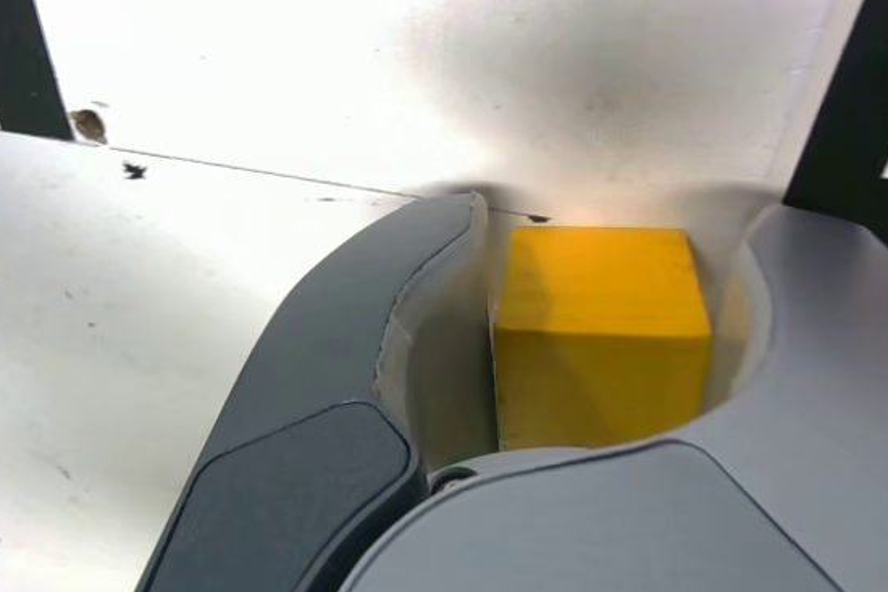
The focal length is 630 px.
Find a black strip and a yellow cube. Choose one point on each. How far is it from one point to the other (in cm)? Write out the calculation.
Black strip: pixel (4, 28), depth ≈ 14.2 cm
Yellow cube: pixel (603, 323), depth ≈ 11.9 cm
Difference across the image ≈ 14.7 cm
Depth difference = 14.2 - 11.9 = 2.3 cm
Straight-line distance = sqrt(difference across the image^2 + depth difference^2) = sqrt(14.7^2 + 2.3^2) = 14.9 cm
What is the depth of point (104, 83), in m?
0.146
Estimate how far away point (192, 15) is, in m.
0.135
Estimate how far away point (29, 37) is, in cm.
14.3
